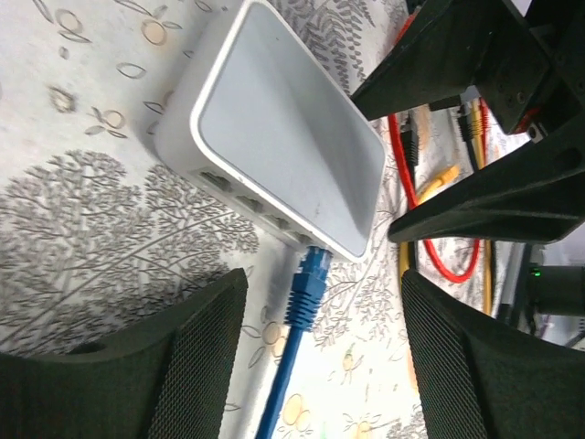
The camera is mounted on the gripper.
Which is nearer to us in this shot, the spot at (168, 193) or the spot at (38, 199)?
the spot at (38, 199)
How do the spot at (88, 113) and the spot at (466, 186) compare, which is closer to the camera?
the spot at (88, 113)
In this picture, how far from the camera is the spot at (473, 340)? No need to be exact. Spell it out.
eight centimetres
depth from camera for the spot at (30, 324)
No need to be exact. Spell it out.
eleven centimetres
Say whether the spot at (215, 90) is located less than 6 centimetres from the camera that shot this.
nope
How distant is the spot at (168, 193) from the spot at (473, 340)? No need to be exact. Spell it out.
ten centimetres
